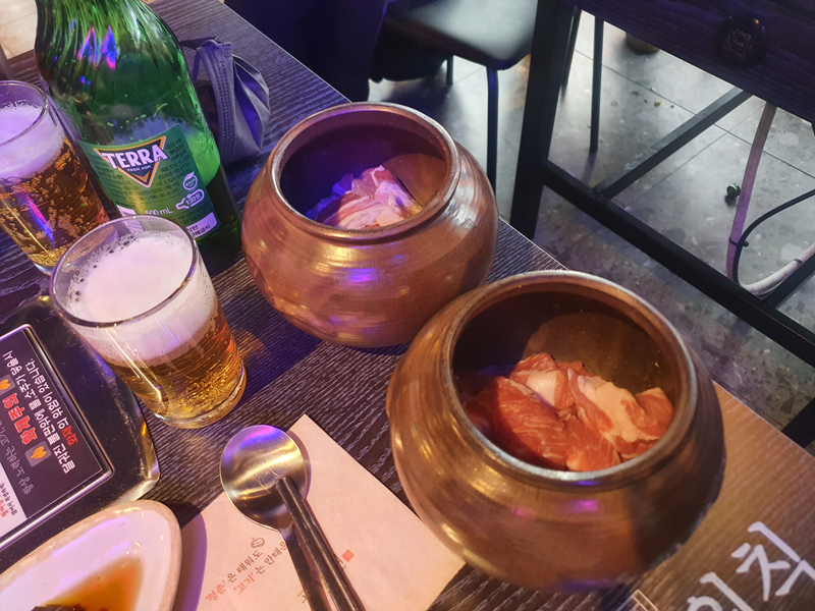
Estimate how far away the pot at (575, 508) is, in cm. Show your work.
Edge pixels: (389, 434), (724, 434)
True size ≈ 16.8 cm
Apparent size = 724 − 389 = 335 px
Focal length ≈ 610 px
Distance = focal length × true size ÷ apparent size = 610 × 16.8 ÷ 335 = 30.6 cm
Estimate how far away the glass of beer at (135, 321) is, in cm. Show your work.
Edge pixels: (84, 234), (241, 396)
True size ≈ 12.3 cm
Apparent size = √((241 − 84)² + (396 − 234)²) = 226 px
Distance = focal length × true size ÷ apparent size = 610 × 12.3 ÷ 226 = 33.2 cm
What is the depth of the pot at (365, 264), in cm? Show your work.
Edge pixels: (241, 224), (497, 224)
True size ≈ 16.3 cm
Apparent size = 497 − 241 = 256 px
Distance = focal length × true size ÷ apparent size = 610 × 16.3 ÷ 256 = 38.8 cm
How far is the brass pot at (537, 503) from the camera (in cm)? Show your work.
Edge pixels: (389, 435), (724, 435)
True size ≈ 16.8 cm
Apparent size = 724 − 389 = 335 px
Distance = focal length × true size ÷ apparent size = 610 × 16.8 ÷ 335 = 30.6 cm
